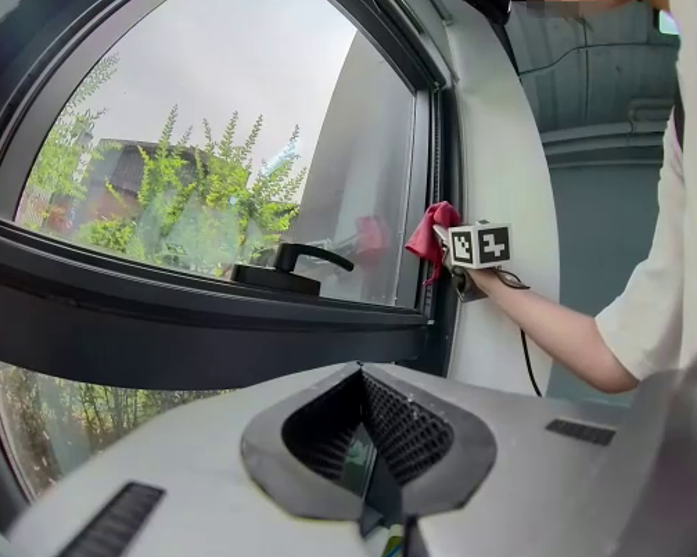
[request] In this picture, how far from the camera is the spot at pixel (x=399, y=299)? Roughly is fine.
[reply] 0.49 metres or so.
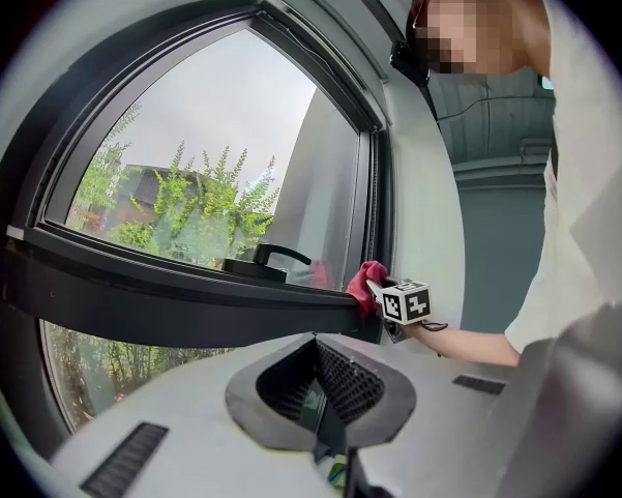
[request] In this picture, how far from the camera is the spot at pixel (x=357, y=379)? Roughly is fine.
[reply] 0.06 metres or so.
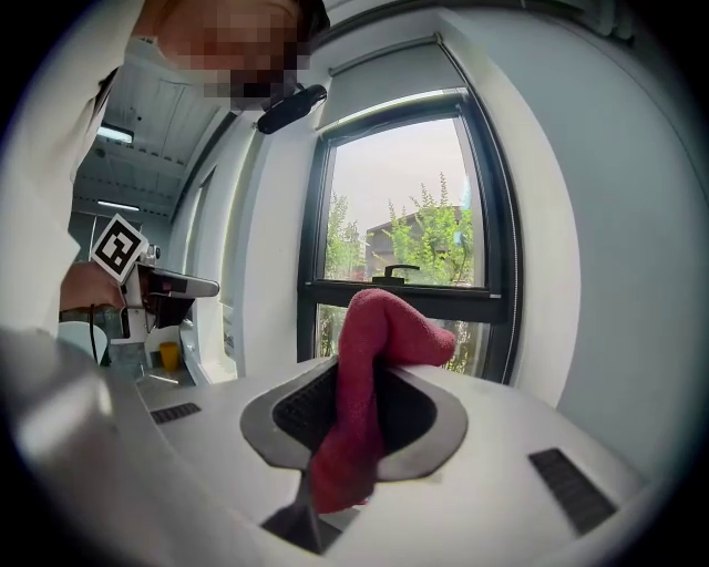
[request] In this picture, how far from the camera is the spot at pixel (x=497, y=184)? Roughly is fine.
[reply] 0.36 metres or so.
